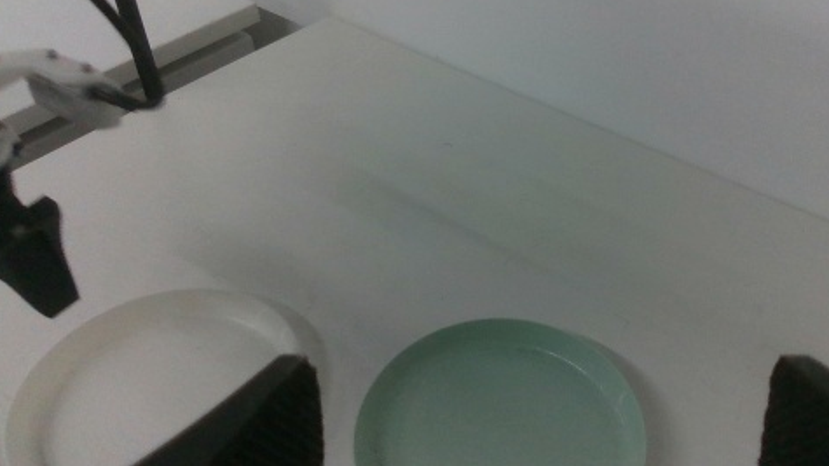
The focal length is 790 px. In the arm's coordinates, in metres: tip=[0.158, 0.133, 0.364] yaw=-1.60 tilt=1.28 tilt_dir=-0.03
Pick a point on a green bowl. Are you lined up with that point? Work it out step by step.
Green bowl: at (498, 414)
Spot straight below the gripper: below the picture
Gap right in the picture: about -0.012 m
Gap up in the picture: about 0.263 m
Picture right, in the arm's axes = (cos(yaw), sin(yaw)) = (cos(-1.60), sin(-1.60)) = (-0.029, -1.000)
Picture up, in the arm's axes = (-sin(yaw), cos(yaw)) = (1.000, -0.029)
Move = gap right * picture right + gap up * picture up = -0.012 * (-0.029, -1.000) + 0.263 * (1.000, -0.029) = (0.263, 0.004) m
New position = tip + move = (0.158, 0.133) + (0.263, 0.004) = (0.421, 0.137) m
Length of the move = sqrt(0.263^2 + 0.004^2) = 0.263 m
Lined up (within 0.02 m)? 0.263 >= 0.02, so no
